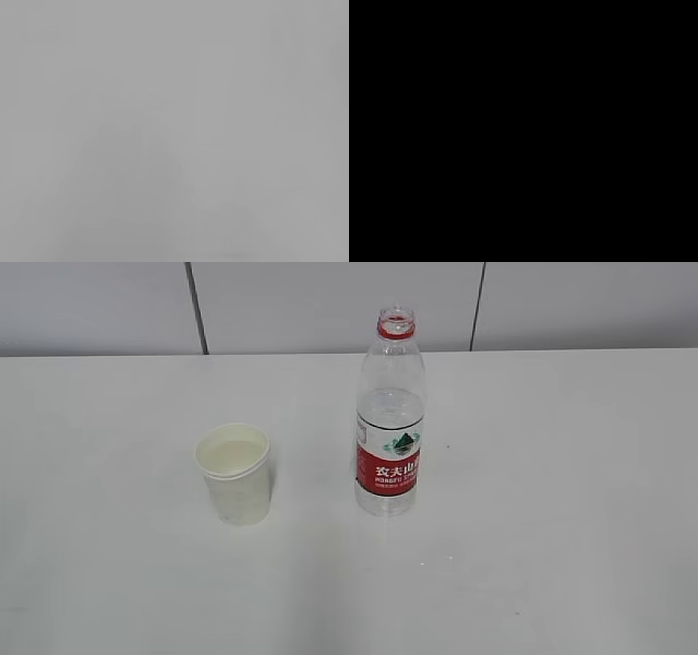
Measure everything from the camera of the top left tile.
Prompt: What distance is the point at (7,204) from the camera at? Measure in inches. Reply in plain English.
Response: The point at (7,204) lies at roughly 17.3 inches from the camera.

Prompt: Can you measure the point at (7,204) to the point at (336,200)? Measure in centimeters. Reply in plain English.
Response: The 3D distance between the point at (7,204) and the point at (336,200) comes to 20.8 centimeters.

